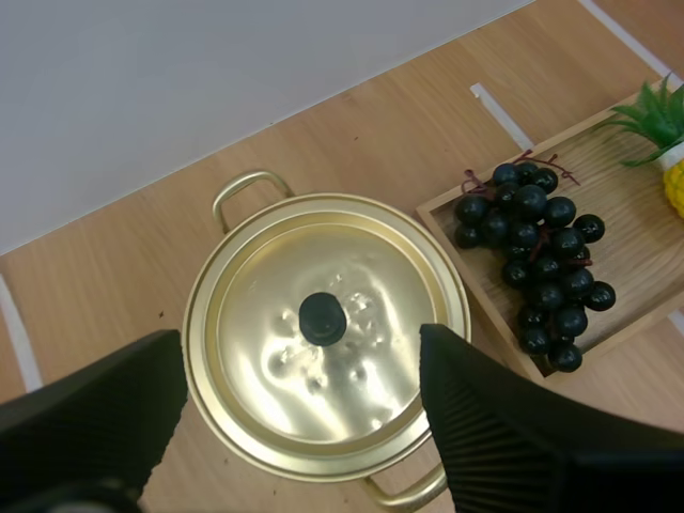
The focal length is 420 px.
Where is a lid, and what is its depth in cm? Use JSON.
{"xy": [268, 354], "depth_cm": 24.0}
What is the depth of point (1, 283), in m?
0.343
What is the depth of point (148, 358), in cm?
10.1
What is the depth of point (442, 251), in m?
0.259
